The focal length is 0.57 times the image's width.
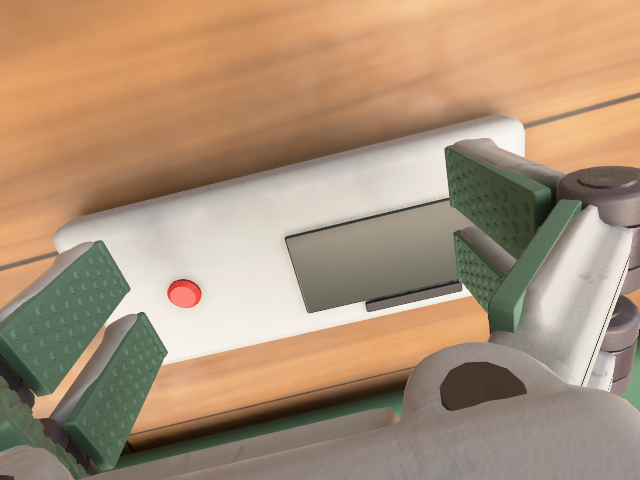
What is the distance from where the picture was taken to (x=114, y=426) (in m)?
0.105

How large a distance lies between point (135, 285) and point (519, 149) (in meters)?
0.187

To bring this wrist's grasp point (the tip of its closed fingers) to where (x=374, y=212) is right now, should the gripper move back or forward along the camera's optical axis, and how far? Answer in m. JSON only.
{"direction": "forward", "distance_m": 0.041}

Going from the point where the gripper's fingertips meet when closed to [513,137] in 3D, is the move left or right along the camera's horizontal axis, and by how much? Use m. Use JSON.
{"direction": "right", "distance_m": 0.093}

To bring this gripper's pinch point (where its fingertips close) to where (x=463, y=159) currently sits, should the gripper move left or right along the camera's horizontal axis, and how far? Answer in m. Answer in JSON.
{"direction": "right", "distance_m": 0.050}

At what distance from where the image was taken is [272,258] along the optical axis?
0.176 meters

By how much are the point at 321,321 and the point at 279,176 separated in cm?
8.0

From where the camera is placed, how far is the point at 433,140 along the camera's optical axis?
0.160 meters

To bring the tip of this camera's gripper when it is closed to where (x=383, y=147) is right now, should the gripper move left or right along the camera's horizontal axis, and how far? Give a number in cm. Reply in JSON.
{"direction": "right", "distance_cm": 3.8}

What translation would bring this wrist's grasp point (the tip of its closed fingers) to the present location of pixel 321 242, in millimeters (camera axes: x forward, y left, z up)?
(43, -11, 6)

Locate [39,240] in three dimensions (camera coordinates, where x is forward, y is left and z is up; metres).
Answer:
(0.190, 0.144, 0.000)

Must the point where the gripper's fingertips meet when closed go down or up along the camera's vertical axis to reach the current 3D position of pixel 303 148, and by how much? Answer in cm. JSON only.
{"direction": "up", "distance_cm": 5.1}

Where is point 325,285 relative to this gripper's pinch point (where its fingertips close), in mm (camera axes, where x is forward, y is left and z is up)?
(53, -13, -15)

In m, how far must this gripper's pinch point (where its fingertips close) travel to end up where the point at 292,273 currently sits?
0.053

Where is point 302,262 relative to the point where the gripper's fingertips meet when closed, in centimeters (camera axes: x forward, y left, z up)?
(4.7, -0.2, -0.4)

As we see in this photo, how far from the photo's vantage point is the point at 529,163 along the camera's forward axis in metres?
0.087

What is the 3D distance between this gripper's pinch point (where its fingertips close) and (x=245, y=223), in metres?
0.048

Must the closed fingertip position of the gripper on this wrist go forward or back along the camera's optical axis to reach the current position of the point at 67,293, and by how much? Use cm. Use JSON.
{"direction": "back", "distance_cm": 2.8}

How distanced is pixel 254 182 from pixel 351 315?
0.085 m

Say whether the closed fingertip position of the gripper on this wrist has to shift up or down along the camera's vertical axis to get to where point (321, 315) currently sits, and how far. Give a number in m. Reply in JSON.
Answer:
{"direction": "down", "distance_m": 0.032}
